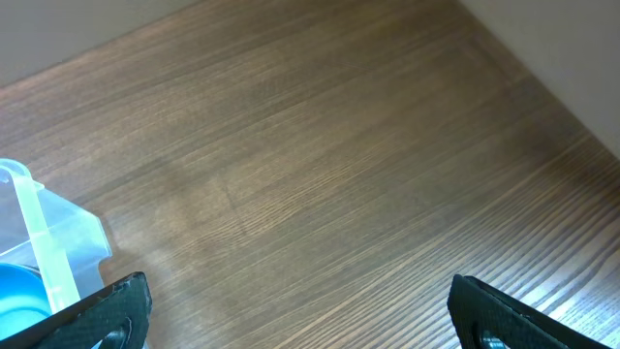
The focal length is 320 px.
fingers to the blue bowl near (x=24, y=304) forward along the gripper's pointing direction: 16.3 cm
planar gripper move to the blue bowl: left: 29.3 cm, down: 18.6 cm
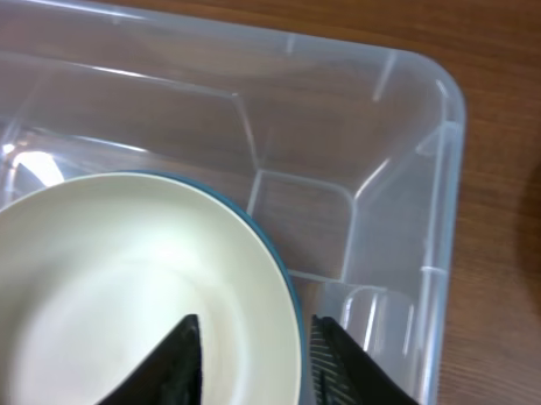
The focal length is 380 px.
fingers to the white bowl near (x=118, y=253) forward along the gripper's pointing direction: 13.1 cm
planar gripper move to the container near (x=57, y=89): left: 13.9 cm, up: 3.1 cm
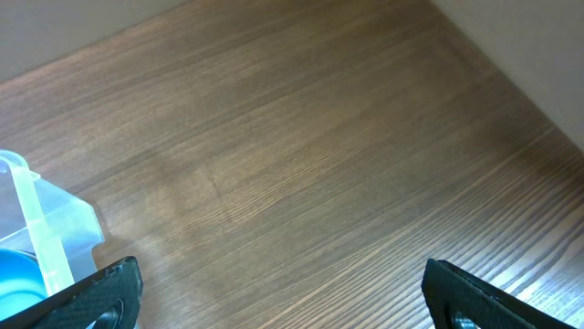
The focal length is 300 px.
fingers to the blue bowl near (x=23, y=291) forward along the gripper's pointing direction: 16.1 cm
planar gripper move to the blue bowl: left: 29.3 cm, down: 19.1 cm
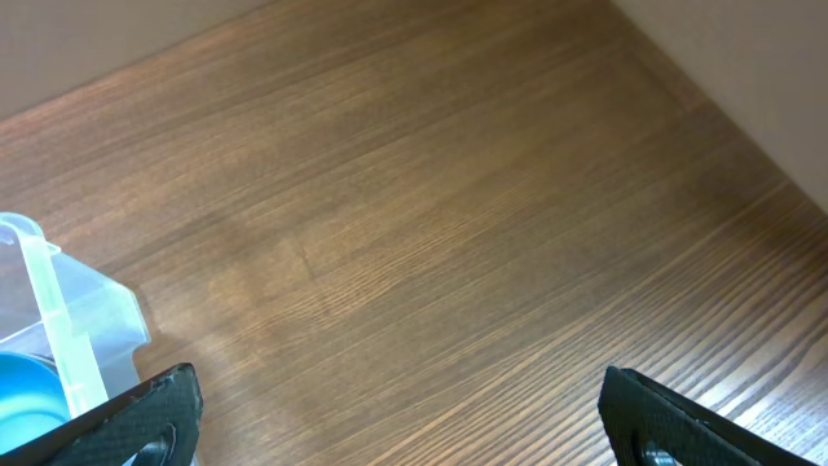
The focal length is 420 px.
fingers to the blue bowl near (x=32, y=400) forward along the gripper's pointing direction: 16.5 cm
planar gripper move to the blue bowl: left: 29.3 cm, down: 18.2 cm
